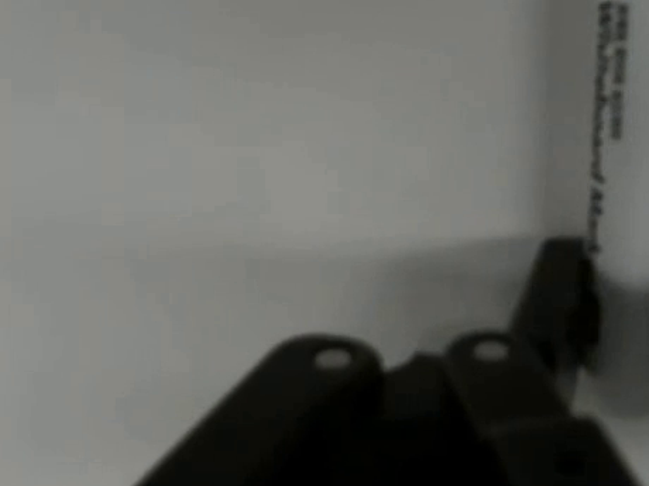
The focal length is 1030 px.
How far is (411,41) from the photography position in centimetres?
15.3

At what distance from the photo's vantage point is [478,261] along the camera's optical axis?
0.550 ft

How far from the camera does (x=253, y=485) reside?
0.104 m

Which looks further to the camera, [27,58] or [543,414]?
[27,58]

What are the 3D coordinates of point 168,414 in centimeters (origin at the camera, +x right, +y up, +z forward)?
(-2.7, -3.0, 18.7)

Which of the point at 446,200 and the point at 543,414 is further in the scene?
the point at 446,200

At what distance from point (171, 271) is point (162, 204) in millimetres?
12

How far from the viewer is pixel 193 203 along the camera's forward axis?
0.555ft

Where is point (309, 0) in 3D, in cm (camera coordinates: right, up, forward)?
(-0.2, 3.6, 15.3)

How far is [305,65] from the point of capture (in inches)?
6.18

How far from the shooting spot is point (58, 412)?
0.189 meters

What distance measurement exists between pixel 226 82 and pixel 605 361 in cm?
7.2

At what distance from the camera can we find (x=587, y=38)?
0.150m

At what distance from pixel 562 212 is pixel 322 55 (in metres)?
0.045

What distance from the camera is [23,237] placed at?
175 mm

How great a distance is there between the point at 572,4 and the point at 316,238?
2.17 inches

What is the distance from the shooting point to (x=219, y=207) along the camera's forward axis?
0.169 metres

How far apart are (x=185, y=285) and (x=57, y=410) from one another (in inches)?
1.38

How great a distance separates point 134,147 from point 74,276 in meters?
0.026

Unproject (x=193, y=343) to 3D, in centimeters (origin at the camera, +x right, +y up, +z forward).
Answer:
(-2.2, -1.7, 18.0)
